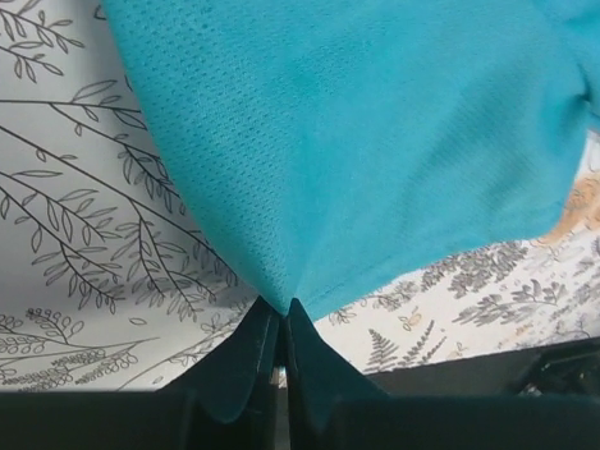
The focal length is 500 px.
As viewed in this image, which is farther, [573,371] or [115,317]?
[573,371]

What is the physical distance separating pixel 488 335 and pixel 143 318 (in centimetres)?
22.6

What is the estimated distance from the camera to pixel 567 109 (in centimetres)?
17.0

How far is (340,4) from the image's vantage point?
0.368 ft

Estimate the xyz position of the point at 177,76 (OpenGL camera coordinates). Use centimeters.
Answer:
(-2.4, 3.0, -10.0)

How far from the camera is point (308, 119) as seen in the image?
0.124 m

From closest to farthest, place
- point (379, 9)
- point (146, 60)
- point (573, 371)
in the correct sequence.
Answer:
point (146, 60), point (379, 9), point (573, 371)

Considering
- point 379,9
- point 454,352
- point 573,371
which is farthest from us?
point 573,371

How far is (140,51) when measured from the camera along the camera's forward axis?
0.309 ft

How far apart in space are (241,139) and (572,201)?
19.0cm

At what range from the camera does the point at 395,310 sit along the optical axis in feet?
0.726

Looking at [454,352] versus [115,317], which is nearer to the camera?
[115,317]

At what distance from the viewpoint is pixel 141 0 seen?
90mm

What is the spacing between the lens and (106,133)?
0.106m

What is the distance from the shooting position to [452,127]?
15.1cm

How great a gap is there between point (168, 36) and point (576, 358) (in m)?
0.447

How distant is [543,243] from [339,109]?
172mm

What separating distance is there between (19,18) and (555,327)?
1.229ft

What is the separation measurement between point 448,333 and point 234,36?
21.2 centimetres

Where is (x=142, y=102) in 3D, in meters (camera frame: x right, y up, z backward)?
(-0.031, 0.024, -0.100)

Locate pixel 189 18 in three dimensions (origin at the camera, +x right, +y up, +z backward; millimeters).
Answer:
(-21, 39, -96)

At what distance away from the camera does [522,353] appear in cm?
36.4

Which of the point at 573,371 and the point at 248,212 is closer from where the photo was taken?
the point at 248,212
